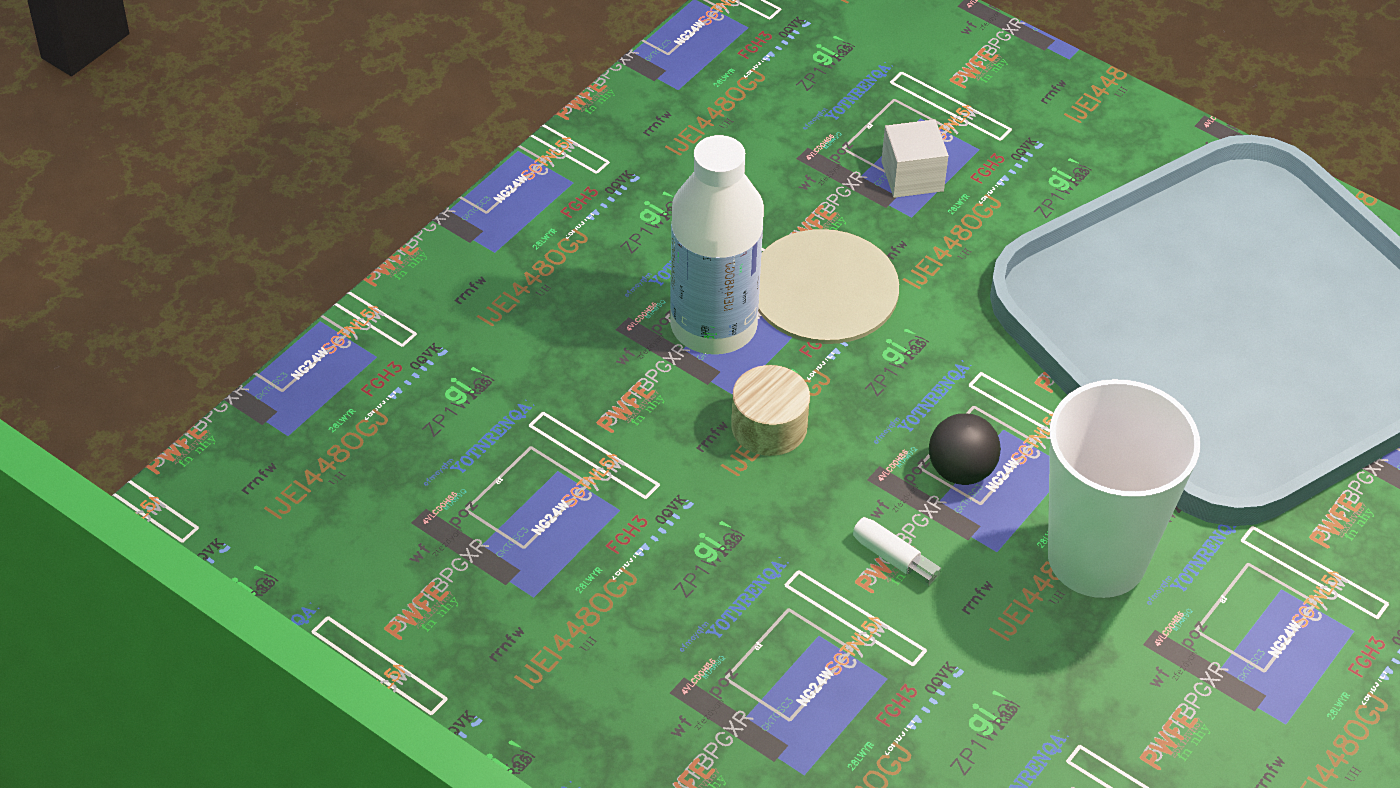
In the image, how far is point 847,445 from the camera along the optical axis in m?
1.58

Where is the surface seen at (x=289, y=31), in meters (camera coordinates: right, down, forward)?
(-0.481, -0.425, 3.046)

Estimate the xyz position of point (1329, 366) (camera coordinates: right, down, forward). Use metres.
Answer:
(0.393, -0.017, 1.621)

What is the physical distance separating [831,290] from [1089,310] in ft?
0.54

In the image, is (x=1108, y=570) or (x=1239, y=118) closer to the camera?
(x=1108, y=570)

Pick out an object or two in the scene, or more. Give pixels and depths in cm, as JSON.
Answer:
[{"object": "coaster", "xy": [826, 286], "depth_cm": 165.5}, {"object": "cylinder", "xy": [770, 410], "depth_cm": 155.3}]

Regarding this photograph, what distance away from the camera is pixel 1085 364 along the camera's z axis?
1618 mm

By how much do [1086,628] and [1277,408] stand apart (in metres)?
0.21

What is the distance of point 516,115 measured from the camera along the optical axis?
2963 mm

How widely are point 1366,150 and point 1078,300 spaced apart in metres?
1.42

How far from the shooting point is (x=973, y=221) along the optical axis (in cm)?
169.9

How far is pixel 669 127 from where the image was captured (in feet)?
5.74

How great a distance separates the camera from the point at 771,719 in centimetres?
145.0

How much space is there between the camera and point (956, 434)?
1.53m

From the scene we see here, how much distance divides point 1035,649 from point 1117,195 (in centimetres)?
35.4

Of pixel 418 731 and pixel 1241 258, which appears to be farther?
pixel 1241 258

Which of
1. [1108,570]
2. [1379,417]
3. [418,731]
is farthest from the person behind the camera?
[1379,417]

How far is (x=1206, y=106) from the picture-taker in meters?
2.99
